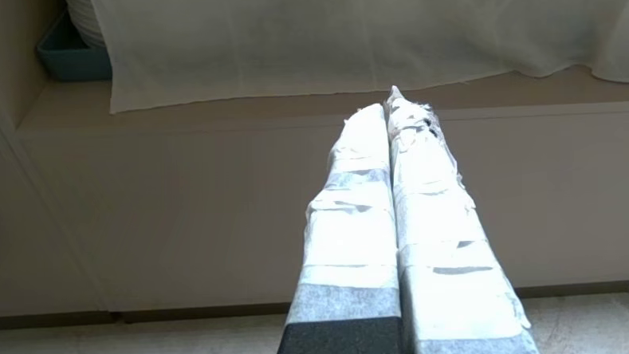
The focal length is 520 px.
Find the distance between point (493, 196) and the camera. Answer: 25.4 in.
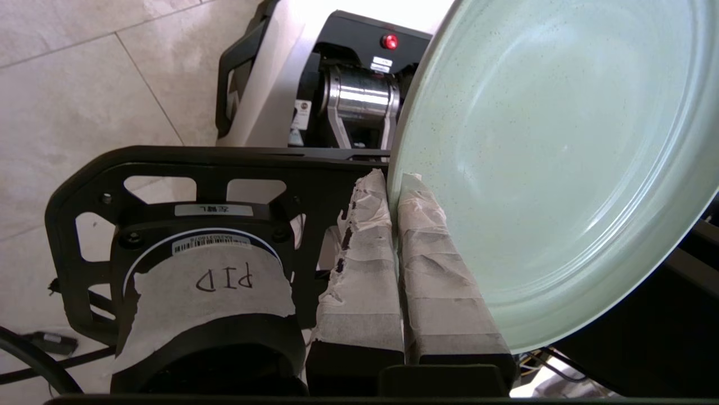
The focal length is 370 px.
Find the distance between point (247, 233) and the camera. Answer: 8.2 in.
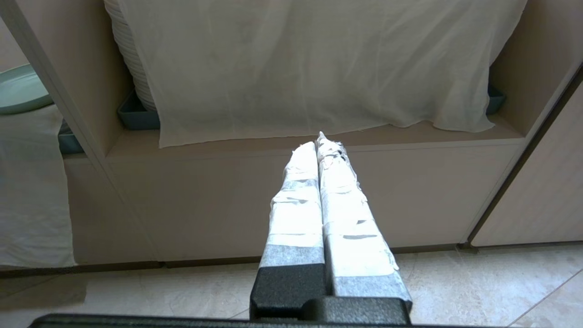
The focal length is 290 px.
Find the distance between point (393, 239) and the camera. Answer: 30.4 in.
